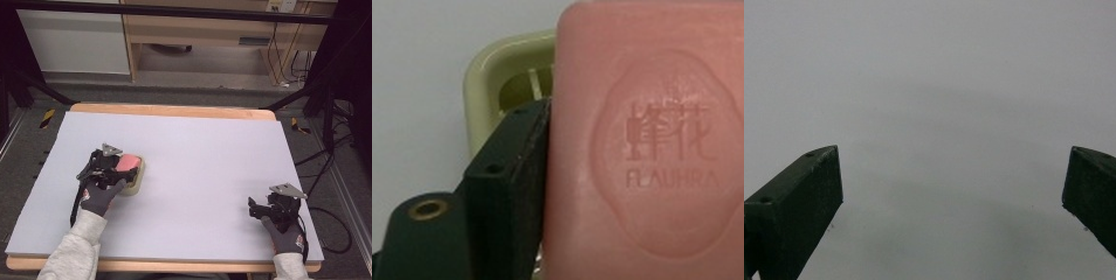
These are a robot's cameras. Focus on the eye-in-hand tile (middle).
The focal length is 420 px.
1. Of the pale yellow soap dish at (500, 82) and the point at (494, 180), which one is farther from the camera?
I'd go with the pale yellow soap dish at (500, 82).
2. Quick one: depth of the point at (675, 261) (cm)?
About 6.9 centimetres.
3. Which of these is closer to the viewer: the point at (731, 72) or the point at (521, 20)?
The point at (731, 72) is in front.
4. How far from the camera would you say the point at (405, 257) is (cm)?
Close to 6.0 centimetres.
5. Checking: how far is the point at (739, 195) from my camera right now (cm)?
Its depth is about 7.1 centimetres.
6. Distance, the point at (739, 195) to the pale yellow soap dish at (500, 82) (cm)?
~10.9 centimetres
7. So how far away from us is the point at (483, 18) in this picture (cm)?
I'd say 20.7 centimetres.
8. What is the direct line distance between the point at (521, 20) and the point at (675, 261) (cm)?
Around 16.0 centimetres.
